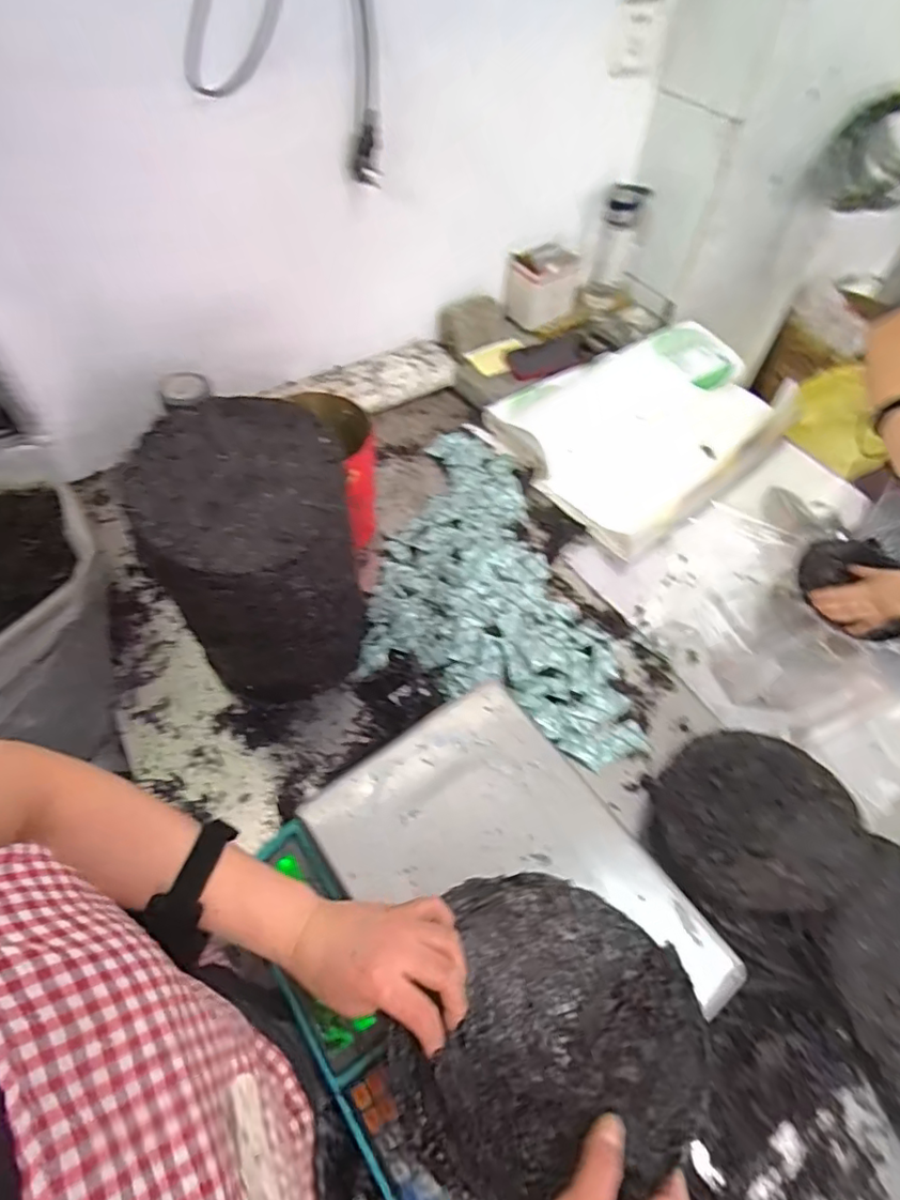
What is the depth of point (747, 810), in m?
0.64
